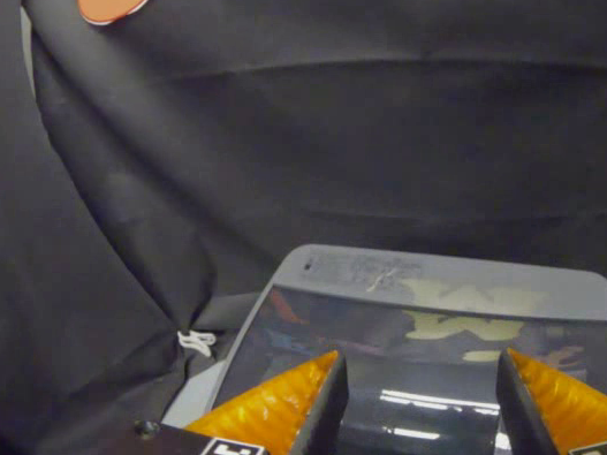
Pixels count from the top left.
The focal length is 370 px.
Query: the depth at the washing machine at <328, 272>? No need to be exact. Use a full sentence.
Result: Relative to the camera, the washing machine at <328, 272> sits at a depth of 35 cm.
Query: How much further from the lens than the point at <492, 237> is the point at <142, 205>? No need to be exact. Use a full sentence.
Result: The depth offset of the point at <142, 205> relative to the point at <492, 237> is 27 cm.
Query: More than 21 cm between the camera and the point at <441, 137>?
Result: Yes.
Query: Please tell me the depth of the point at <440, 191> as seen from the camera. No need to be exact. Use a full sentence.
Result: Along the camera's viewing axis, the point at <440, 191> is 59 cm out.
